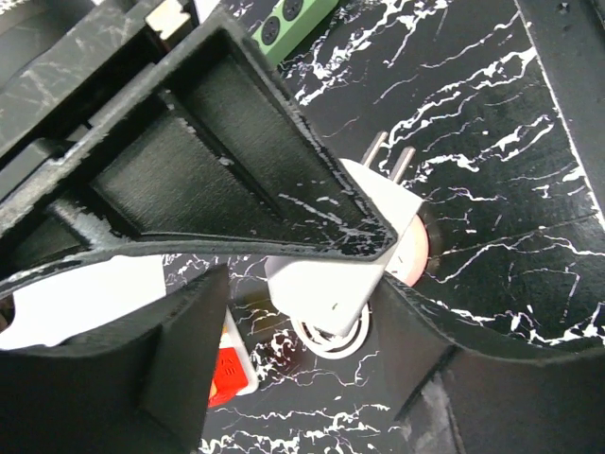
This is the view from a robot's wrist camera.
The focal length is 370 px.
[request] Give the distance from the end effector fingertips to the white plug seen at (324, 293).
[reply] 2.7 cm
